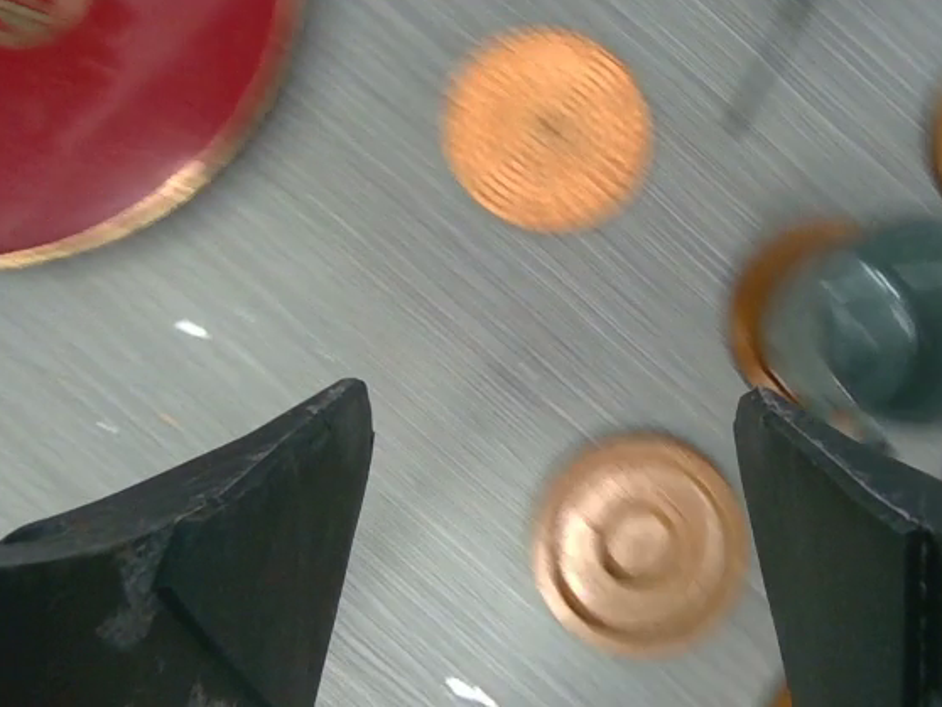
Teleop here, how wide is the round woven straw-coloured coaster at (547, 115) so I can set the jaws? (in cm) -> 10.7 cm
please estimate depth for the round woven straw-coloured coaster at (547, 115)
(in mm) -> 383 mm
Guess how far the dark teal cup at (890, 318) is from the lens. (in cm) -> 37.7 cm
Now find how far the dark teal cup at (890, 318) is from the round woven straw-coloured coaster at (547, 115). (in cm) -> 20.7 cm
